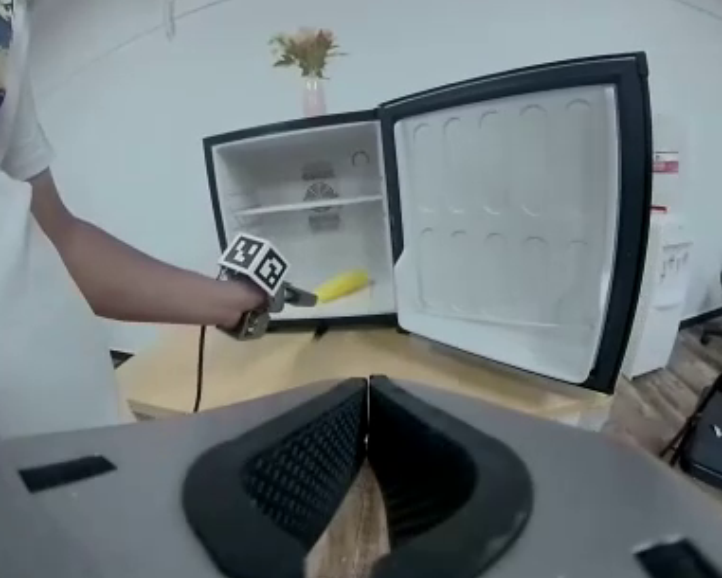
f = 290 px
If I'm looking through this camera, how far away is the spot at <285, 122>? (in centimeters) 50.3 cm
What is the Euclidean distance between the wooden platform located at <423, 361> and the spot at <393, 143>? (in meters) 0.406 m
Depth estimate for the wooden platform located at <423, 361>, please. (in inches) 21.5 in
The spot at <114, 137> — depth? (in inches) 47.5 in
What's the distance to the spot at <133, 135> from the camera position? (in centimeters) 119.5 cm
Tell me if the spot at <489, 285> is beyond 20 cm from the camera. yes
